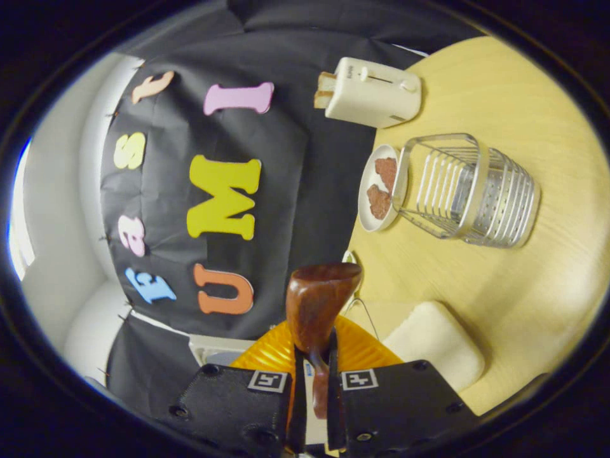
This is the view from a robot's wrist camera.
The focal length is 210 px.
**Compare the depth of the brown wooden spoon at 318,306 and the plate at 368,191. Which is farther?**
plate

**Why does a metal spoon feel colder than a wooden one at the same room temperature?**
Metal conducts heat away from your hand faster than wood does.

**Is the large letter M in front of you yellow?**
Yes, it is yellow.

**Point 189,102 vs point 384,108: is the first one nearer the camera?**
no

**Tell which is farther away: point 457,133 or point 373,294.**
point 373,294

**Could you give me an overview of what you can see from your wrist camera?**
I see a light wooden table holding a toaster, a metal wire basket and a small white dish with reddish-brown pieces on it. Beside it, large colourful letters are attached to a black cloth. My gripper is at the bottom of the view, with a dark brown wooden object between its jaws.

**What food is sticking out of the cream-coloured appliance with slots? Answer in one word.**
Bread

